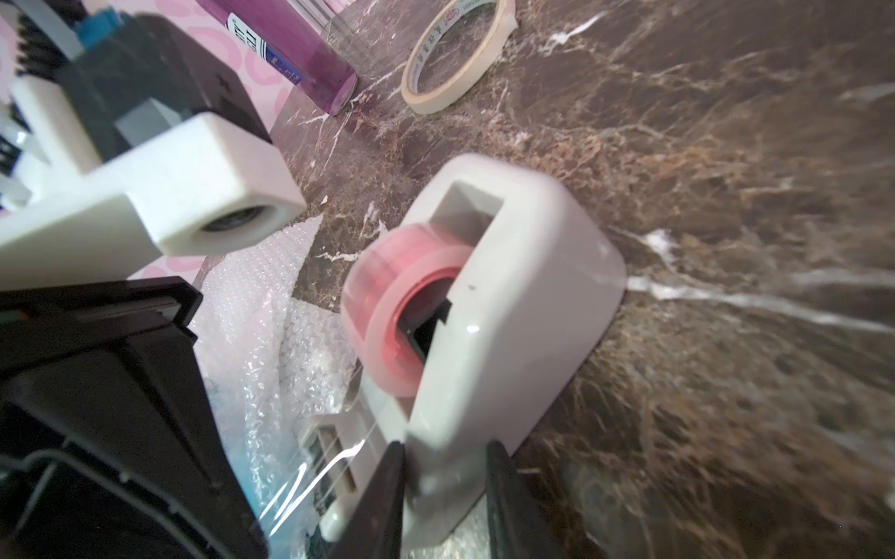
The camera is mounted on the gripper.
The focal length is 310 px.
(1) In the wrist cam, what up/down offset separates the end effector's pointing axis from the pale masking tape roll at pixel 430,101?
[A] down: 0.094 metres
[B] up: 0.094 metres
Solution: [B] up: 0.094 metres
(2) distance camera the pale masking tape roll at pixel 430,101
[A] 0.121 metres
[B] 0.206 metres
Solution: [B] 0.206 metres
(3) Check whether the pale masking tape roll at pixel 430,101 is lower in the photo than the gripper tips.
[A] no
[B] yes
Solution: [A] no
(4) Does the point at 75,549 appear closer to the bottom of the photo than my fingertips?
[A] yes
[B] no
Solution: [A] yes
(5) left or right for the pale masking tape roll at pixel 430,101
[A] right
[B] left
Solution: [B] left
